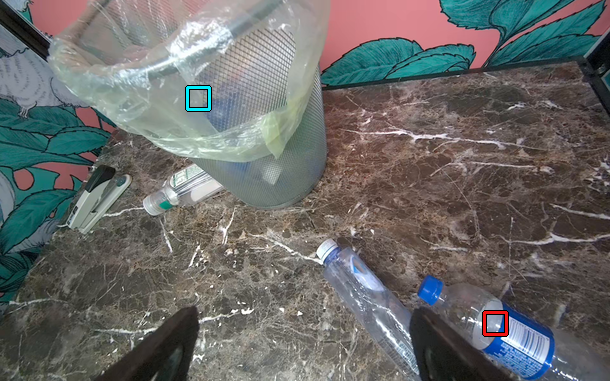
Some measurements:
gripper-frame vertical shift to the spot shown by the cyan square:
Up: 0.077 meters
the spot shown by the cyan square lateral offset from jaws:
Left: 0.078 meters
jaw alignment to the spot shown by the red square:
Right: 0.201 meters / down: 0.120 meters
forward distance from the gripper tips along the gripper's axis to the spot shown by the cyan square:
0.119 meters
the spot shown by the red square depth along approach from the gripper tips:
0.078 meters
